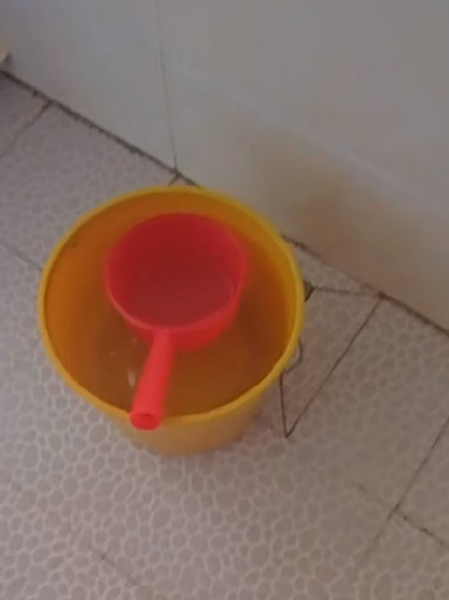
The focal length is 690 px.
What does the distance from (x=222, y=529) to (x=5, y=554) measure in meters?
0.329

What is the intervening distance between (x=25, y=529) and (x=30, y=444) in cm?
12.9

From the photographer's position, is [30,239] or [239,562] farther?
[30,239]

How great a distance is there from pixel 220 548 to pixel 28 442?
34.3cm

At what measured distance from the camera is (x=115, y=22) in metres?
1.219

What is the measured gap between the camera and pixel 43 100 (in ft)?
4.569

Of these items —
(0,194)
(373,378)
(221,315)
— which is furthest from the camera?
(0,194)

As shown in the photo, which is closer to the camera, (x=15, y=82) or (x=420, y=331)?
(x=420, y=331)

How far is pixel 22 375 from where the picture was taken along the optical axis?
1140 mm

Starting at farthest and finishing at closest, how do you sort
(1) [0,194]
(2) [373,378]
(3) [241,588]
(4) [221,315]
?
(1) [0,194], (2) [373,378], (3) [241,588], (4) [221,315]

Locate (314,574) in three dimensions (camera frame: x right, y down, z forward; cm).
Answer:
(12.9, 39.5, 99.7)

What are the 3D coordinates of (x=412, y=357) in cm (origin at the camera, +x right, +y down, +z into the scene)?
(30.5, 9.5, 114.5)

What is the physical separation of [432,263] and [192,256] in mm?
379

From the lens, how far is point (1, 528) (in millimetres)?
1025

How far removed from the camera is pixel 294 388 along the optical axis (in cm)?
112.5

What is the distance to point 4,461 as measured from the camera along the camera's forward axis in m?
1.064

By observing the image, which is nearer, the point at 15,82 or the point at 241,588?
the point at 241,588

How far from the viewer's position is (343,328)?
117.2cm

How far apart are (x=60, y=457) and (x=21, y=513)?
0.101m

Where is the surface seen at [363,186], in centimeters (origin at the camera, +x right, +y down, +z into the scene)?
(20.7, -16.9, 105.4)

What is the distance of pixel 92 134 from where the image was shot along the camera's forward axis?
133.9 cm

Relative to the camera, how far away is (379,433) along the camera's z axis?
109.0 cm

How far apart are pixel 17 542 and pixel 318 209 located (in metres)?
0.711
